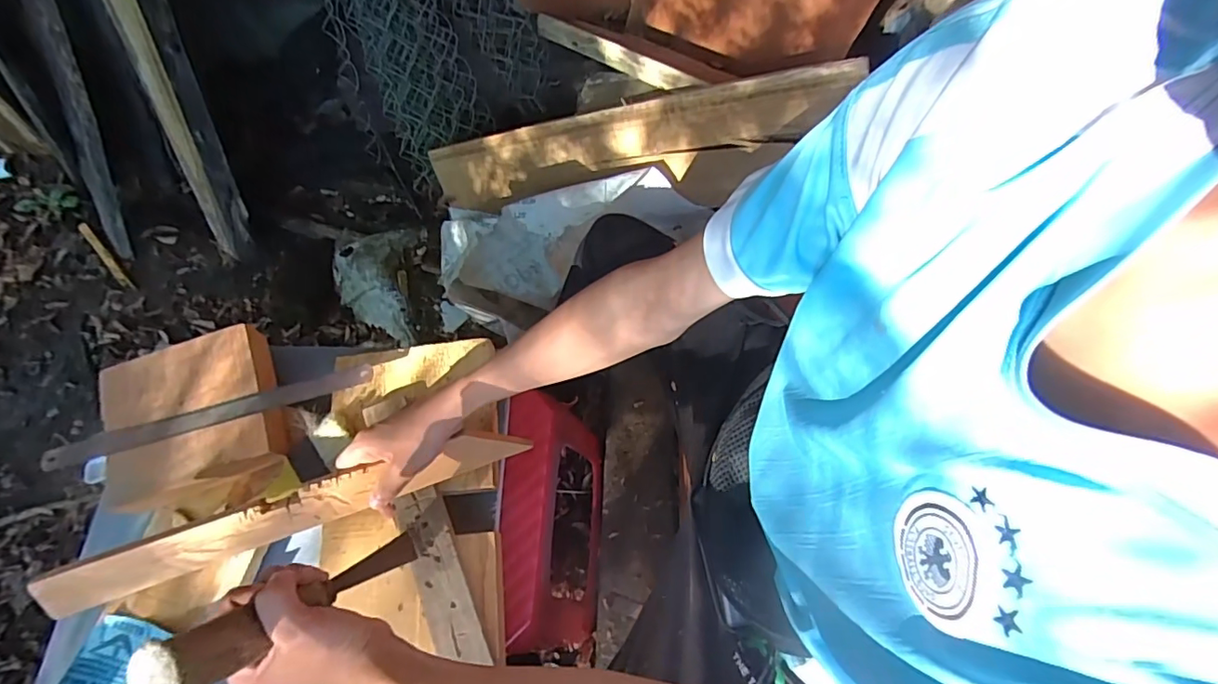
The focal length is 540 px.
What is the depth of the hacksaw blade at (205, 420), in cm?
52.1
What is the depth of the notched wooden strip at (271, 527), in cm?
46.4
